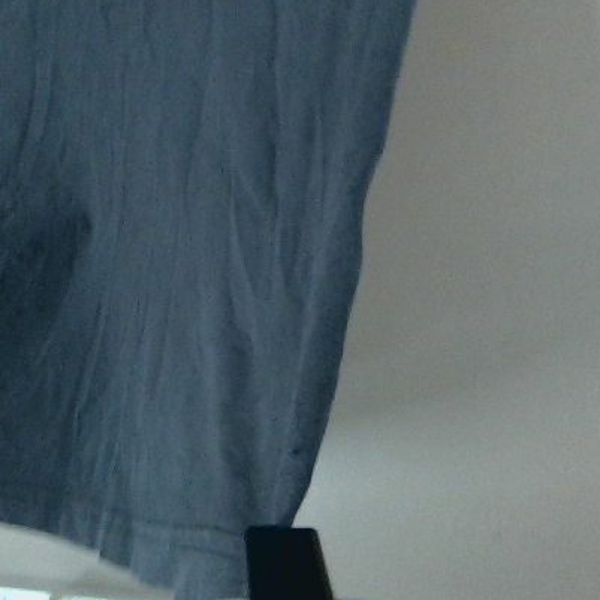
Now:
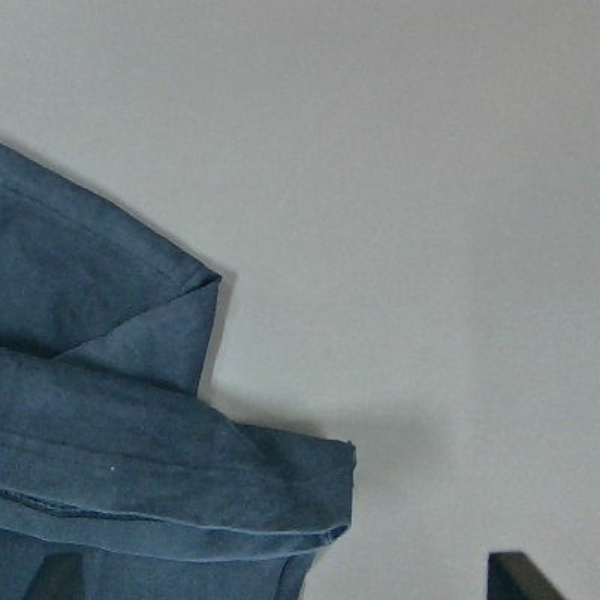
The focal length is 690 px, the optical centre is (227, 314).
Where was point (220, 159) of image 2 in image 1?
out of view
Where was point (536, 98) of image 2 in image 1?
out of view
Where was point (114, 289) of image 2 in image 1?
out of view
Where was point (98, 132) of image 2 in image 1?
out of view
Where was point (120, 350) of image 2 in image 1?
out of view
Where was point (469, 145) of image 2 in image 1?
out of view
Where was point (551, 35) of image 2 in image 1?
out of view
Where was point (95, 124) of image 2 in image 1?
out of view
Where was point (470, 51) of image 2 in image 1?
out of view
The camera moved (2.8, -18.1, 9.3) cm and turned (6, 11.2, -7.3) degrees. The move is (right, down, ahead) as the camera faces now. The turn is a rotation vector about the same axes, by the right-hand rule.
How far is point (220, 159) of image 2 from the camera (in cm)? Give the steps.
Match in image 1: out of view, so can't triangulate
Estimated depth ≈ 30.8 cm
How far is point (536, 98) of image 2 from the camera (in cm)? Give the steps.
Match in image 1: out of view, so can't triangulate
Estimated depth ≈ 28.2 cm
